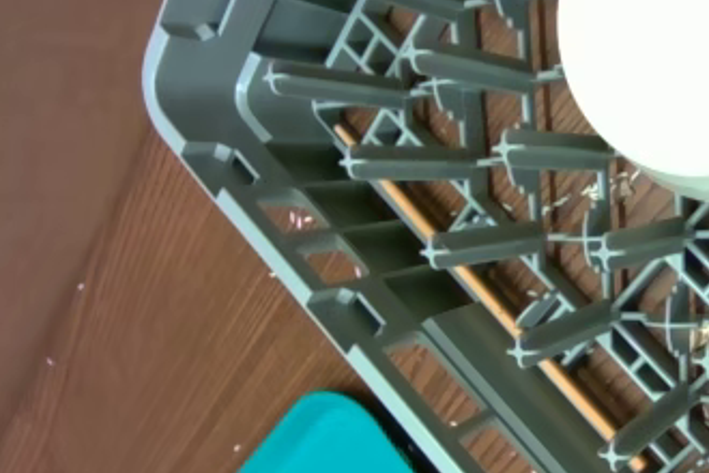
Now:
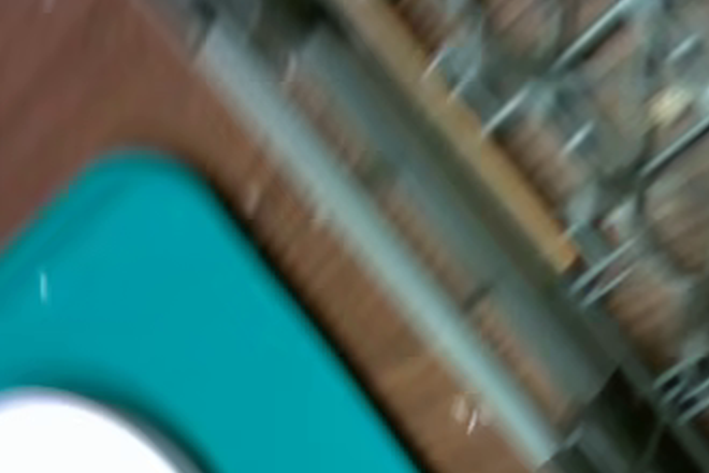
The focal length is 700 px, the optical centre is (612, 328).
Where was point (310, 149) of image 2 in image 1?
[423, 423]
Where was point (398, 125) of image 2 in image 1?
[495, 374]
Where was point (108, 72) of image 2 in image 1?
[307, 328]
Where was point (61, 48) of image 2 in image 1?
[277, 314]
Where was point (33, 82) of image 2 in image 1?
[261, 339]
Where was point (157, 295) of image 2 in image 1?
out of view
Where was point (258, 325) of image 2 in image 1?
out of view
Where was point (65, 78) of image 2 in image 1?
[280, 334]
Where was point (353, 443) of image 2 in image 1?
out of view
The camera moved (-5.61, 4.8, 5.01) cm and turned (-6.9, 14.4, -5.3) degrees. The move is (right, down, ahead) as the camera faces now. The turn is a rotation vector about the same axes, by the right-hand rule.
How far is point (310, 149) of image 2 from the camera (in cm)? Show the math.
In image 1: (423, 423)
Lens distortion: small
Without the rotation = (423, 423) rotated by (6.9, -14.4, 5.3) degrees = (213, 315)
Parallax in y = 315 - 149 = 166 px
Pixels from centre = 315 - 328 = -13 px
Depth = (focal length · move down - pixels from centre · move ahead) / parallax = (700 · 4.8 - (-13) · 5.01) / 166 = (3360 - (-65.13)) / 166 = 3425.13 / 166 = 20.6 cm
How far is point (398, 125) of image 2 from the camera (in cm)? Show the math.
In image 1: (495, 374)
Lens distortion: small
Without the rotation = (495, 374) rotated by (6.9, -14.4, 5.3) degrees = (302, 269)
Parallax in y = 269 - 125 = 144 px
Pixels from centre = 269 - 328 = -59 px
Depth = (focal length · move down - pixels from centre · move ahead) / parallax = (700 · 4.8 - (-59) · 5.01) / 144 = (3360 - (-295.59)) / 144 = 3655.59 / 144 = 25.4 cm
